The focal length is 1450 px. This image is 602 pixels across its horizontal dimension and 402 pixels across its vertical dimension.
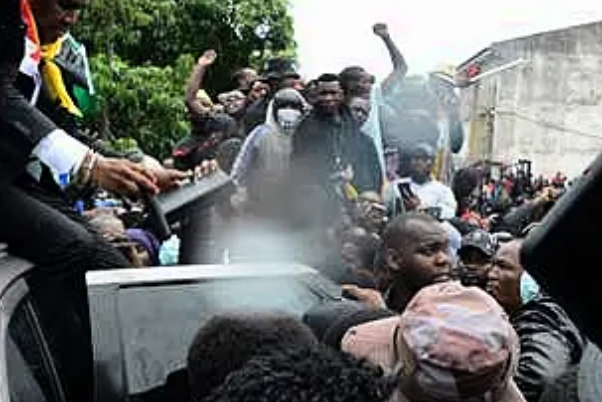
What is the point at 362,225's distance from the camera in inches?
317

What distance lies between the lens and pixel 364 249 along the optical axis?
24.6 feet

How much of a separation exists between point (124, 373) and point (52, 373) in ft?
2.05

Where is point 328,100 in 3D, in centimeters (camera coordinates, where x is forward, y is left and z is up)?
(860, -16, 59)

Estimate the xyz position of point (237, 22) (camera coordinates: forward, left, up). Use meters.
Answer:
(29.01, 1.27, 3.55)

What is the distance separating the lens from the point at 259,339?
3.27 m

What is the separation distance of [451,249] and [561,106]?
56307mm

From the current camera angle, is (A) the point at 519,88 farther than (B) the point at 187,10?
Yes

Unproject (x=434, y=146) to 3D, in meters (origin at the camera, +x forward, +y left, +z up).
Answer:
(11.18, -1.02, 0.42)

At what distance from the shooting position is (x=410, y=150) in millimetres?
10858

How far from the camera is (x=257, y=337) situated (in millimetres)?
3281

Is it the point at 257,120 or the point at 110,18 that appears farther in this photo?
the point at 110,18

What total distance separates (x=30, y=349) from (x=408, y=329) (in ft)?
3.59

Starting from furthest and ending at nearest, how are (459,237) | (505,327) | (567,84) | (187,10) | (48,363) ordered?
(567,84) → (187,10) → (459,237) → (48,363) → (505,327)

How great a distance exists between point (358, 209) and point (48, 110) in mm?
3902

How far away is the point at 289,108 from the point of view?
8.97 metres

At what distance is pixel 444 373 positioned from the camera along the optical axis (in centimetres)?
258

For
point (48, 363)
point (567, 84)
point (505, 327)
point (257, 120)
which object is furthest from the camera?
point (567, 84)

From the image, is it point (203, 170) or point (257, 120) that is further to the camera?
point (257, 120)

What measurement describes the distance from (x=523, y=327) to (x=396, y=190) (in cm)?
585

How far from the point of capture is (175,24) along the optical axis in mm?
27611

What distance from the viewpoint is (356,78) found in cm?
943

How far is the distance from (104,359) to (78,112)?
4.48ft
